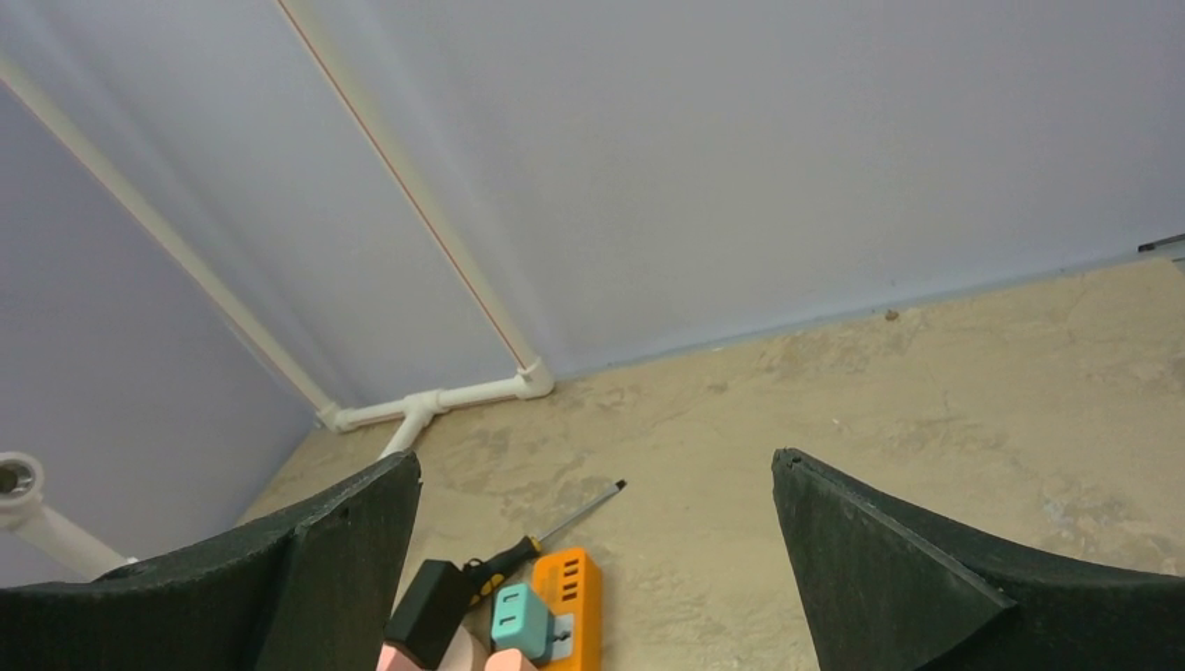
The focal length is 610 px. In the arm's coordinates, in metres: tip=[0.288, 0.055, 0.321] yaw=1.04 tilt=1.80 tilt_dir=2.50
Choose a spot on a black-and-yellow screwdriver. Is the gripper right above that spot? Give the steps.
Black-and-yellow screwdriver: at (486, 573)
Where the gripper would land: below the picture
Error right in the picture: about -0.239 m
Error up in the picture: about 0.235 m
Picture right, in the arm's axes = (cos(yaw), sin(yaw)) = (cos(1.04), sin(1.04)) = (0.506, 0.862)
Picture up, in the arm's axes = (-sin(yaw), cos(yaw)) = (-0.862, 0.506)
Move = error right * picture right + error up * picture up = -0.239 * (0.506, 0.862) + 0.235 * (-0.862, 0.506) = (-0.324, -0.087) m
New position = tip + move = (0.288, 0.055) + (-0.324, -0.087) = (-0.036, -0.032) m
Length of the move = sqrt((-0.324)^2 + (-0.087)^2) = 0.335 m
Lined up (within 0.02 m)? 0.335 >= 0.02, so no
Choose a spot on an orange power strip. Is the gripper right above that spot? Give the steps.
Orange power strip: at (565, 579)
Where the gripper would land: below the picture
Error right in the picture: about -0.159 m
Error up in the picture: about 0.202 m
Picture right, in the arm's axes = (cos(yaw), sin(yaw)) = (cos(1.04), sin(1.04)) = (0.506, 0.862)
Picture up, in the arm's axes = (-sin(yaw), cos(yaw)) = (-0.862, 0.506)
Move = error right * picture right + error up * picture up = -0.159 * (0.506, 0.862) + 0.202 * (-0.862, 0.506) = (-0.255, -0.035) m
New position = tip + move = (0.288, 0.055) + (-0.255, -0.035) = (0.033, 0.020) m
Length of the move = sqrt((-0.255)^2 + (-0.035)^2) = 0.257 m
Lined up (within 0.02 m)? 0.257 >= 0.02, so no
